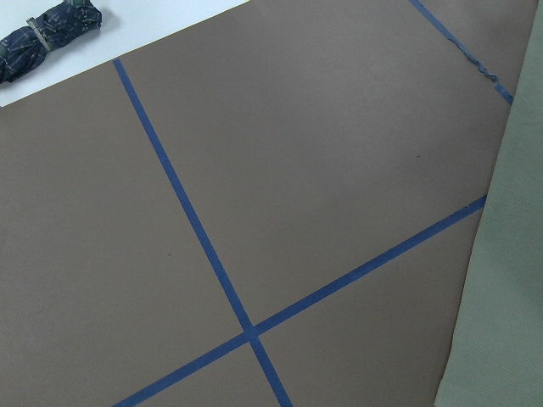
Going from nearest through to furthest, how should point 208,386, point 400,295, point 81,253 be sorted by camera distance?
point 208,386 → point 400,295 → point 81,253

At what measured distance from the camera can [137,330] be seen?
1.284 feet

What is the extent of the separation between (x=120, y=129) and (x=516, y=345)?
48.7 centimetres

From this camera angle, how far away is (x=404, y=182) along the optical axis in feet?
1.45

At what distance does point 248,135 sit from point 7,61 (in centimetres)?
43.9

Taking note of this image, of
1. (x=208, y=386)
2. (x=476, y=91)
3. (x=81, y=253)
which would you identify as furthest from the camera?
(x=476, y=91)

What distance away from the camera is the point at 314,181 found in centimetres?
44.6

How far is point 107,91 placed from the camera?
50.7cm

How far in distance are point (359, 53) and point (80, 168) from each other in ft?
1.23

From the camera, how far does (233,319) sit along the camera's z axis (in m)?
0.39

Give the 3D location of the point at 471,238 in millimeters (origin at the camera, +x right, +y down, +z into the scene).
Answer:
(209, 34, 414)

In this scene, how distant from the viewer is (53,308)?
403 mm

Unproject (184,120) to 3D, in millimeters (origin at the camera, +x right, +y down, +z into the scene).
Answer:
(-107, -105, 485)

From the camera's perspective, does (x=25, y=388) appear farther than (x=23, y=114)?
No

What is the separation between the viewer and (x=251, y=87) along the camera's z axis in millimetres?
500

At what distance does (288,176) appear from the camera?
17.71 inches

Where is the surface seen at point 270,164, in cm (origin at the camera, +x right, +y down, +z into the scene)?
(-0.2, -4.8, 45.7)

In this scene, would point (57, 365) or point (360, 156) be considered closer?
point (57, 365)

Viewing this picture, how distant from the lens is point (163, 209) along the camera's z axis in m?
0.44

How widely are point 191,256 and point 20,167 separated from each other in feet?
0.79

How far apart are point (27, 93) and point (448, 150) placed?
0.63 meters

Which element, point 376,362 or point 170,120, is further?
point 170,120

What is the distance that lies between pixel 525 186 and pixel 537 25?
24.7cm
